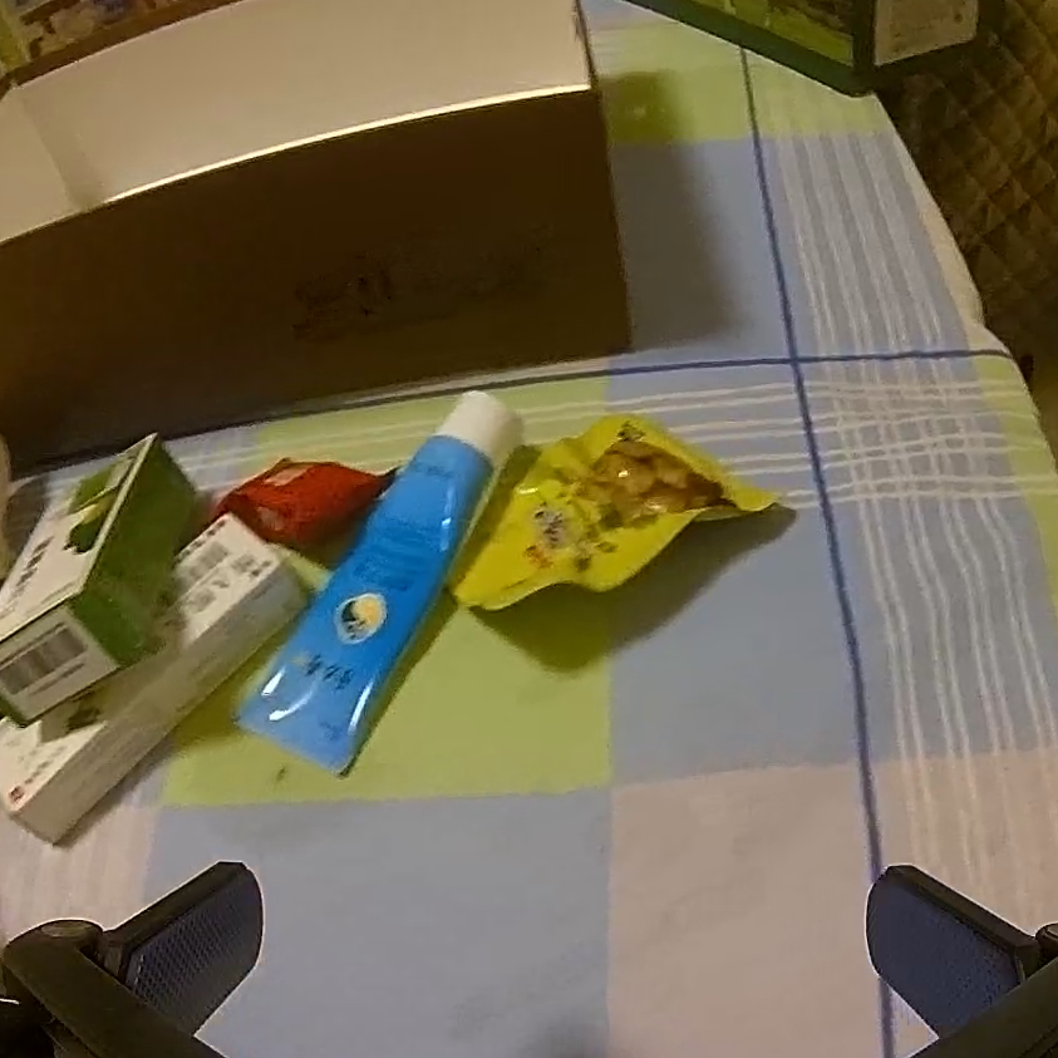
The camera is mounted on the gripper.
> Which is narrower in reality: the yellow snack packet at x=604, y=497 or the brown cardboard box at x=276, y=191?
yellow snack packet
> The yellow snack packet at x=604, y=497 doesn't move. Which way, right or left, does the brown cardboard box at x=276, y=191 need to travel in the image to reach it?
right
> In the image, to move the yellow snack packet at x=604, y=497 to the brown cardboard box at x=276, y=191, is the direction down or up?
up
